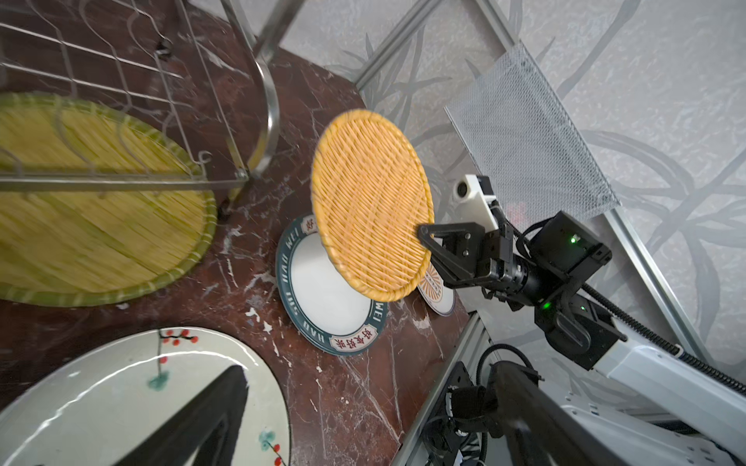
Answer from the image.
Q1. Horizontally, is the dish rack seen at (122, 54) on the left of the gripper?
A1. yep

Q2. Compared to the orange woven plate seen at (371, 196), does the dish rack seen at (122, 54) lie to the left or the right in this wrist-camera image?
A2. left

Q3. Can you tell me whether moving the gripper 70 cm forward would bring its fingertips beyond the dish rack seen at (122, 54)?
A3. yep

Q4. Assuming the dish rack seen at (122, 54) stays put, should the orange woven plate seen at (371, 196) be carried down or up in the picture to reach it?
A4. up

